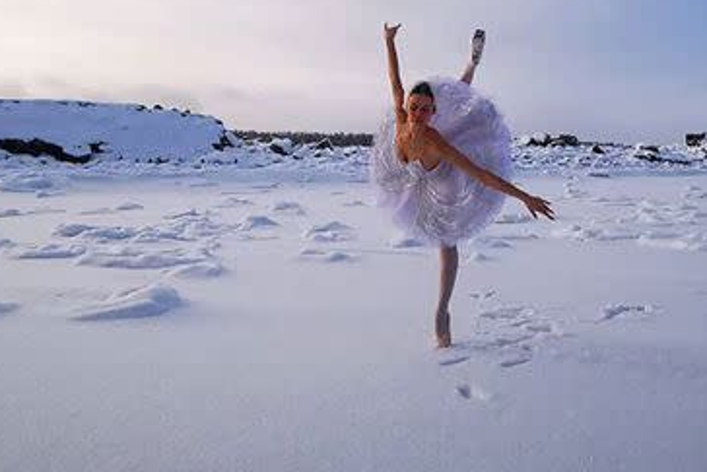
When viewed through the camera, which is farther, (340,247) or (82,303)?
(340,247)

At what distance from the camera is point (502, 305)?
9.65 feet

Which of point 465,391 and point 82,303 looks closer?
point 465,391

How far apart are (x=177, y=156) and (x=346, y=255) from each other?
1124 centimetres

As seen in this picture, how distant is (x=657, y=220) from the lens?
6.02m

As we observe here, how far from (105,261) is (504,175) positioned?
2613 millimetres

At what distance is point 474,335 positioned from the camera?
97.3 inches

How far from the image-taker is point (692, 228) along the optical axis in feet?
17.7

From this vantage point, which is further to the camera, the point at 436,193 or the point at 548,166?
the point at 548,166

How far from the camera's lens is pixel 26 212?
23.7ft

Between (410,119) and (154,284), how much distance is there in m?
1.53

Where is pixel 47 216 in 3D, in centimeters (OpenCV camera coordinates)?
(-308, -18, 697)

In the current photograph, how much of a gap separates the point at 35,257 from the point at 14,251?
0.65ft

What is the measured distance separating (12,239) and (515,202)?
5455mm

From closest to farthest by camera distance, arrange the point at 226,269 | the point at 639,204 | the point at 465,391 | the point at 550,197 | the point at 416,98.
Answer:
the point at 465,391 < the point at 416,98 < the point at 226,269 < the point at 639,204 < the point at 550,197

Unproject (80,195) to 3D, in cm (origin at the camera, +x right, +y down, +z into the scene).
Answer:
(-366, -53, 927)

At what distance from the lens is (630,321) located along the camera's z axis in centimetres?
253

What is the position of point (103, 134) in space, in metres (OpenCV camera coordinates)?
(-5.31, -2.15, 14.74)

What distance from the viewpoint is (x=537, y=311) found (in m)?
2.75

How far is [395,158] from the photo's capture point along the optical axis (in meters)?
2.71

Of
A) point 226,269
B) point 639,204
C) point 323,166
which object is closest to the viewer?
point 226,269

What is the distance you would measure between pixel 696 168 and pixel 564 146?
6.50 m

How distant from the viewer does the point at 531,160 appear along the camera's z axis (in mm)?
15963
